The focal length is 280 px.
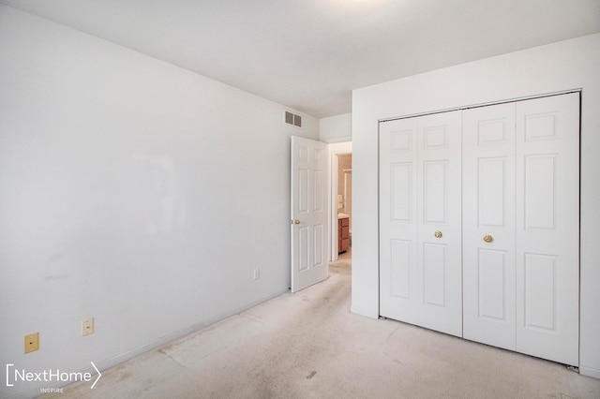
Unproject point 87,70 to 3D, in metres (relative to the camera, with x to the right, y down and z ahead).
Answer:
(-1.55, -0.94, 2.02)

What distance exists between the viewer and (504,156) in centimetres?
235

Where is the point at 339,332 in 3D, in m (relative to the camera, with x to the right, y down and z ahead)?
(0.38, 1.28, 2.68)

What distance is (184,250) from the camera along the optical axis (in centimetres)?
261

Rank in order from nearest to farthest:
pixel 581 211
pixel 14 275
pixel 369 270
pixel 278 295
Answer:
1. pixel 14 275
2. pixel 581 211
3. pixel 369 270
4. pixel 278 295

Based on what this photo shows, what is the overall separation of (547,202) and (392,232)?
127 cm

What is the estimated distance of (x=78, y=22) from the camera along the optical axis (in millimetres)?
1876

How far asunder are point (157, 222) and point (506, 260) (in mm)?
3015

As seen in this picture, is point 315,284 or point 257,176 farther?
point 315,284

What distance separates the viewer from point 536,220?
7.32 feet

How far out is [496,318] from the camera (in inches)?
93.9

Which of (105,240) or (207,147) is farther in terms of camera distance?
(207,147)

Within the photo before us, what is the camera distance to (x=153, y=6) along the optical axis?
1.71 m

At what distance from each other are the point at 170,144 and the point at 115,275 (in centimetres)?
117

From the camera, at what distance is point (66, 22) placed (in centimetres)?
189

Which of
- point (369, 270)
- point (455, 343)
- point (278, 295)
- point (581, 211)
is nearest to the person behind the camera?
point (581, 211)

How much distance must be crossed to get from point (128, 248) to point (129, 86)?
4.30ft

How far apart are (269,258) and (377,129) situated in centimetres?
201

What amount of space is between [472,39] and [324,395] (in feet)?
9.04

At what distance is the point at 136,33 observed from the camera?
6.59ft

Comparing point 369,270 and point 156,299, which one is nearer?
point 156,299

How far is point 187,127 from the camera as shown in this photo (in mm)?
2629

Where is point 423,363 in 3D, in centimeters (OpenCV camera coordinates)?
(97, 129, 217)
